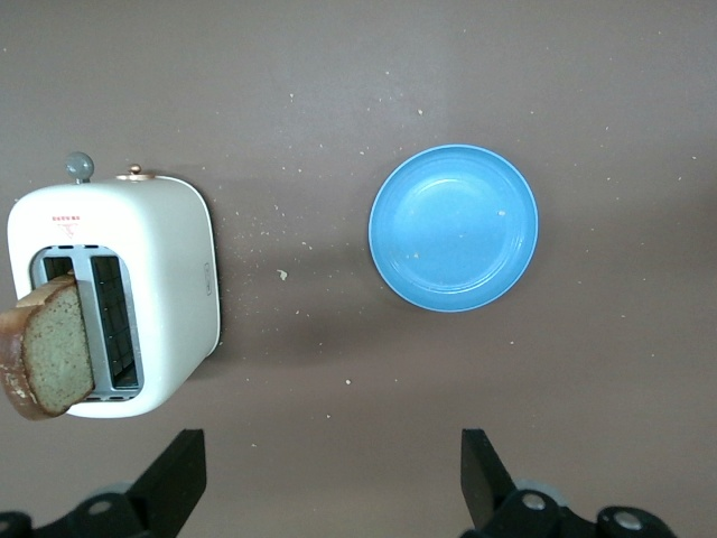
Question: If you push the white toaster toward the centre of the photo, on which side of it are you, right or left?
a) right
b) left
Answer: b

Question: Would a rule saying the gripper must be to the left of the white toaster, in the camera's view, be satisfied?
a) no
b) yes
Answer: a

